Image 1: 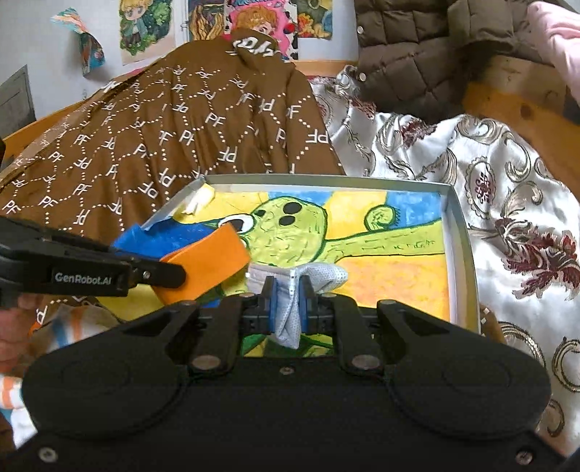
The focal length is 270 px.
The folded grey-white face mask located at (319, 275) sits 0.145 m from the camera.
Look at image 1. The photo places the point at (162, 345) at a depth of 0.061 m.
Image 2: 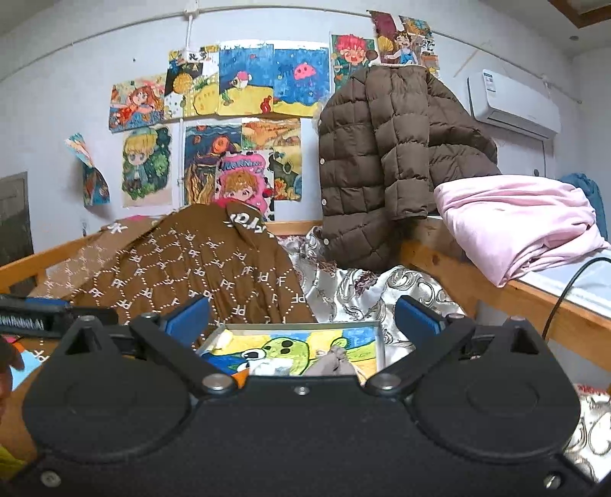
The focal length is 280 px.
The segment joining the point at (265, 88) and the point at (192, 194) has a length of 0.596 m.
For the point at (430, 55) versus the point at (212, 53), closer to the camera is the point at (212, 53).
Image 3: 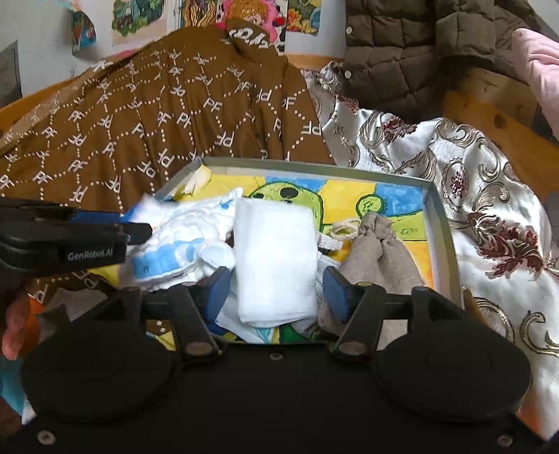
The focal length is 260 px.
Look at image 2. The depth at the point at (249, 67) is 1.127 m.
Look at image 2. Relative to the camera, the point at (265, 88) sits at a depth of 1.164 m.
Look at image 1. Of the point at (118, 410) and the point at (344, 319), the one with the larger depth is the point at (344, 319).
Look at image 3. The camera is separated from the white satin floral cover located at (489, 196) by 0.272 m.
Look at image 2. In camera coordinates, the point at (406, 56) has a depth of 1.267 m.
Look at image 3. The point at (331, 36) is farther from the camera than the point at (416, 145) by 0.358 m.
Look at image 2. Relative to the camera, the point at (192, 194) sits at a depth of 1.179 m.
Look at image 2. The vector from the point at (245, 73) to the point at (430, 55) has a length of 1.083 m.
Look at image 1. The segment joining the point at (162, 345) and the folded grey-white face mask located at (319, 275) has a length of 0.097 m.
